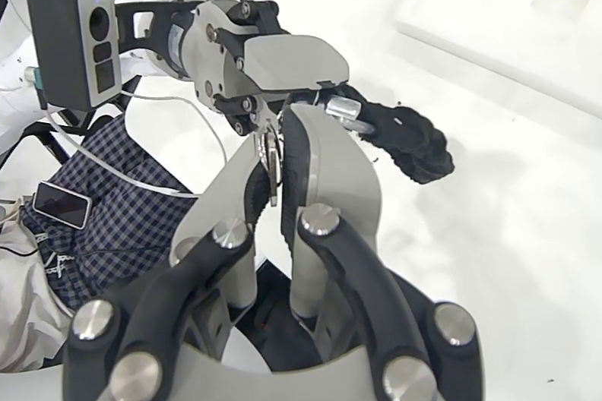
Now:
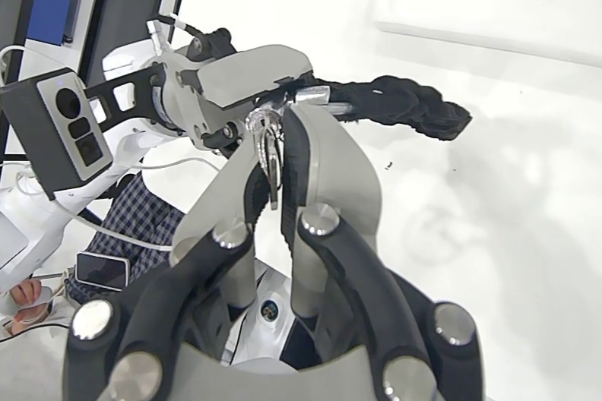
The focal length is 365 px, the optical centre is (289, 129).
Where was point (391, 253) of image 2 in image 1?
hidden
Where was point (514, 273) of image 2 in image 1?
[468, 282]
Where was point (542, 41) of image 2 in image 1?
[546, 77]
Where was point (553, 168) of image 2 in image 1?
[526, 195]
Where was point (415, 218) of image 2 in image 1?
[388, 214]
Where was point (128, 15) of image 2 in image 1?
out of view
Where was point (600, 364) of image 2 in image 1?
[526, 379]
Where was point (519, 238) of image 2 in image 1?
[480, 252]
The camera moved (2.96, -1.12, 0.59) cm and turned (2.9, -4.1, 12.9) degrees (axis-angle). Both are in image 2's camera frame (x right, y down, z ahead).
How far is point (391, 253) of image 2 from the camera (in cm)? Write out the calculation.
Match in image 1: hidden, so can't triangulate
Depth ~ 45.8 cm
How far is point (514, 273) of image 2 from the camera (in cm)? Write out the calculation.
Match in image 1: (468, 282)
Lens distortion: too large to triangulate
Depth ~ 38.3 cm
